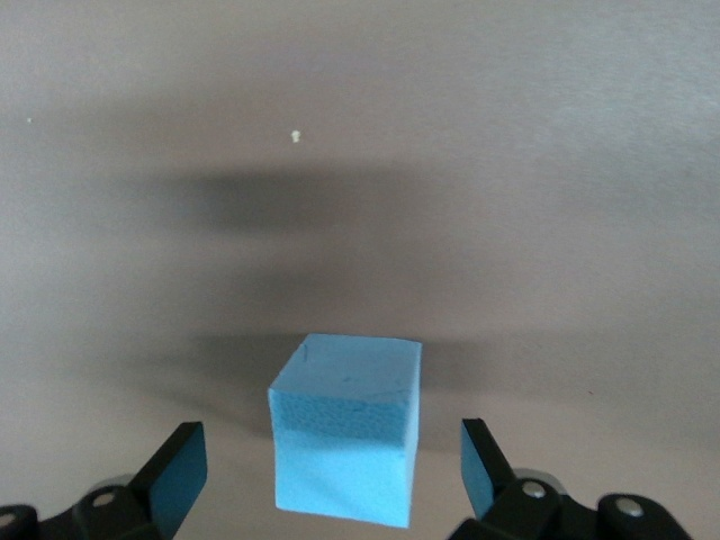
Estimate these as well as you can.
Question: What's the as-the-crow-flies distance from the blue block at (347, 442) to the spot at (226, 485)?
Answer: 151 millimeters

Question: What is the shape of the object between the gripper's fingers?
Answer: A rectangular block

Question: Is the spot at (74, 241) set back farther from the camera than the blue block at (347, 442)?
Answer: Yes

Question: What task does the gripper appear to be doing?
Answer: Picking up or releasing a block

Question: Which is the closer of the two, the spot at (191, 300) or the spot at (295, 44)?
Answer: The spot at (295, 44)

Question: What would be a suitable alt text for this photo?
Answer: A light blue foam-like block sits on a plain grey surface between two black gripper fingers with blue pads.

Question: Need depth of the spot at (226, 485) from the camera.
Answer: 273 millimeters

